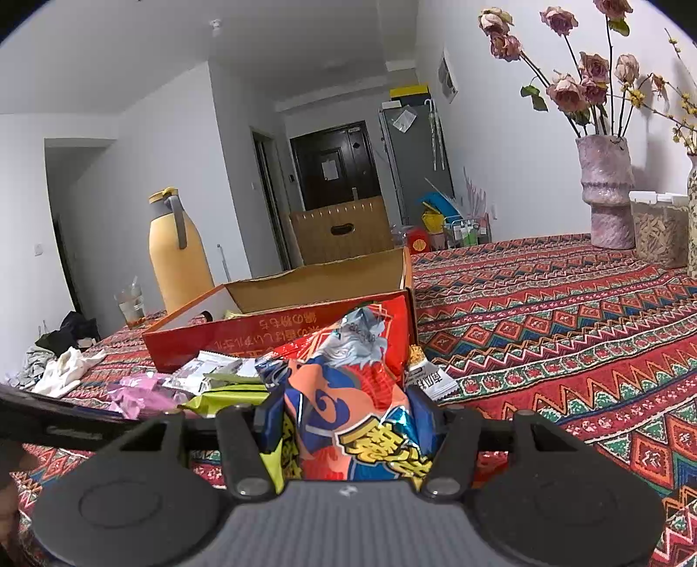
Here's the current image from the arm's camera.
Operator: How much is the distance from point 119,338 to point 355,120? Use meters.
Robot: 4.69 m.
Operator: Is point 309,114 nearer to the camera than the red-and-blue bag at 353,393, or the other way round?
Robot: The red-and-blue bag at 353,393.
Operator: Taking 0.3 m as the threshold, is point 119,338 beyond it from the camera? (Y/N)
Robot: Y.
